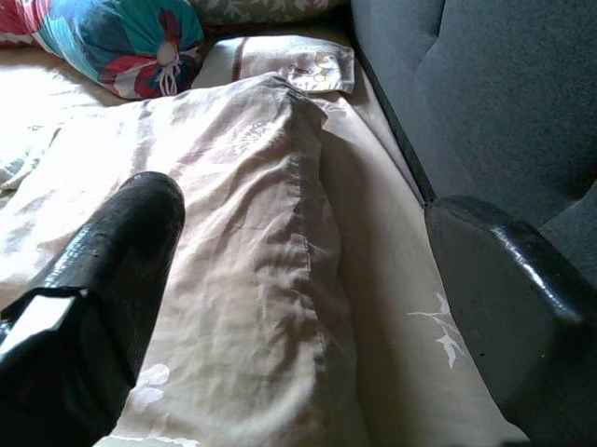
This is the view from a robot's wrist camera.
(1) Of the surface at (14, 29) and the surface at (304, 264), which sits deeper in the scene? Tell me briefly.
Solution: Farther: the surface at (14, 29)
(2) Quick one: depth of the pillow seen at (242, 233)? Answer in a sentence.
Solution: That's 30.0cm.
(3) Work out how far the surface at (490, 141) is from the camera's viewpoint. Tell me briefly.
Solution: About 29.2cm from the camera.
